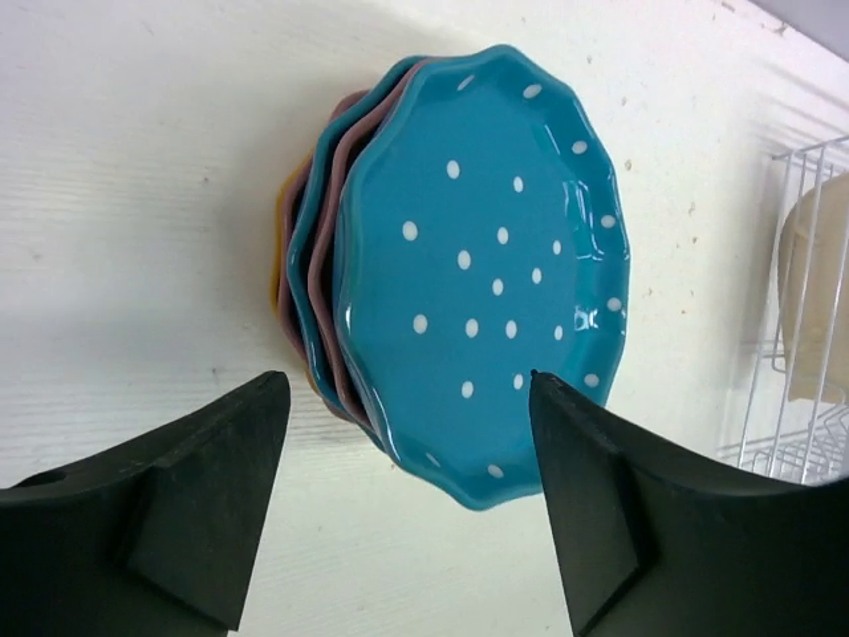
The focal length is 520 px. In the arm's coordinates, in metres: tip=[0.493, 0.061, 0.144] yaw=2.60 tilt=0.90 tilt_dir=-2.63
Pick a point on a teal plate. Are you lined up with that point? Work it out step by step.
Teal plate: pixel (484, 259)
Where the gripper would land if lowered vertically: (346, 357)
Gap right in the image: about 0.073 m
Gap up in the image: about 0.034 m
Image right, in the arm's axes = (cos(yaw), sin(yaw)) = (cos(2.60), sin(2.60)) = (-0.857, 0.516)
Image up, in the arm's axes = (-sin(yaw), cos(yaw)) = (-0.516, -0.857)
Move = gap right * image right + gap up * image up = 0.073 * (-0.857, 0.516) + 0.034 * (-0.516, -0.857) = (-0.080, 0.009) m
Goal = tip + move = (0.493, 0.061) + (-0.080, 0.009) = (0.413, 0.070) m
Length of the move = sqrt((-0.080)^2 + 0.009^2) = 0.081 m
Lined up (within 0.02 m)? 0.081 >= 0.02, so no
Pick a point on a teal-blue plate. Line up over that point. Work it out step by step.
Teal-blue plate: pixel (301, 242)
Where the gripper would land if lowered vertically: (346, 357)
Gap right in the image: about -0.008 m
Gap up in the image: about 0.042 m
Image right, in the arm's axes = (cos(yaw), sin(yaw)) = (cos(2.60), sin(2.60)) = (-0.857, 0.516)
Image up, in the arm's axes = (-sin(yaw), cos(yaw)) = (-0.516, -0.857)
Move = gap right * image right + gap up * image up = -0.008 * (-0.857, 0.516) + 0.042 * (-0.516, -0.857) = (-0.015, -0.040) m
Goal = tip + move = (0.493, 0.061) + (-0.015, -0.040) = (0.478, 0.021) m
Length of the move = sqrt((-0.015)^2 + (-0.040)^2) = 0.043 m
Lined up before moving (within 0.02 m)? 0.043 >= 0.02, so no
